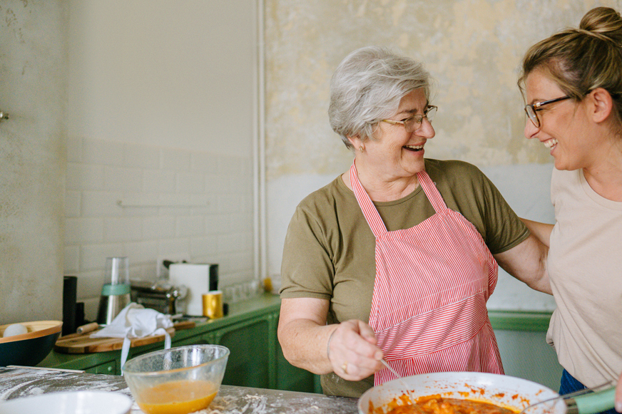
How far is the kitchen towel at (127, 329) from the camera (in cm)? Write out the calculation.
Edge pixels: (120, 366), (173, 324)
True span ≈ 29.7 cm
Span in the image = √((173 − 120)² + (366 − 324)²) = 68 px
Focal length ≈ 540 px
Distance = focal length × true span ÷ span in the image = 540 × 29.7 ÷ 68 = 235.9 cm
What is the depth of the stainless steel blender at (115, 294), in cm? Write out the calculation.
Edge pixels: (120, 257), (109, 323)
True span ≈ 31.9 cm
Span in the image = √((120 − 109)² + (323 − 257)²) = 67 px
Distance = focal length × true span ÷ span in the image = 540 × 31.9 ÷ 67 = 257.1 cm
